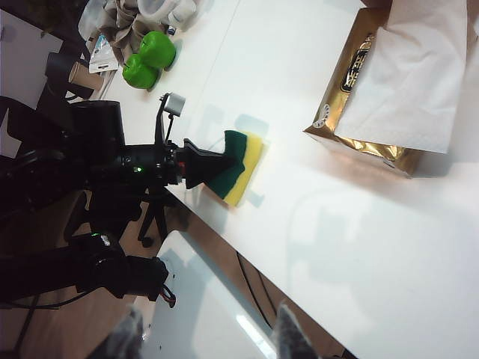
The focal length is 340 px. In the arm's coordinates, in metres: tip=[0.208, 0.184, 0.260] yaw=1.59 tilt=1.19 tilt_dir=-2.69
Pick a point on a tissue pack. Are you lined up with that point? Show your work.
Tissue pack: pixel (397, 90)
Where the gripper would land if lowered vertically: (476, 335)
Offset right in the picture ≈ 0.003 m
Offset up in the picture ≈ 0.180 m
Picture right, in the arm's axes = (cos(yaw), sin(yaw)) = (cos(1.59), sin(1.59)) = (-0.019, 1.000)
Picture up, in the arm's axes = (-sin(yaw), cos(yaw)) = (-1.000, -0.019)
Move = offset right × picture right + offset up × picture up = 0.003 × (-0.019, 1.000) + 0.180 × (-1.000, -0.019) = (-0.180, 0.000) m
New position = tip + move = (0.208, 0.184) + (-0.180, 0.000) = (0.028, 0.184) m
Distance to move = √((-0.180)² + 0.000²) = 0.180 m
Lined up (within 0.02 m)? 0.180 ≥ 0.02, so no
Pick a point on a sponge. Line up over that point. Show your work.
Sponge: pixel (237, 166)
Where the gripper would land if lowered vertically: (476, 335)
Offset right in the picture ≈ -0.246 m
Offset up in the picture ≈ 0.221 m
Picture right, in the arm's axes = (cos(yaw), sin(yaw)) = (cos(1.59), sin(1.59)) = (-0.019, 1.000)
Picture up, in the arm's axes = (-sin(yaw), cos(yaw)) = (-1.000, -0.019)
Move = offset right × picture right + offset up × picture up = -0.246 × (-0.019, 1.000) + 0.221 × (-1.000, -0.019) = (-0.216, -0.250) m
New position = tip + move = (0.208, 0.184) + (-0.216, -0.250) = (-0.008, -0.066) m
Distance to move = √((-0.216)² + (-0.250)²) = 0.330 m
Lined up before moving (within 0.02 m)? 0.330 ≥ 0.02, so no
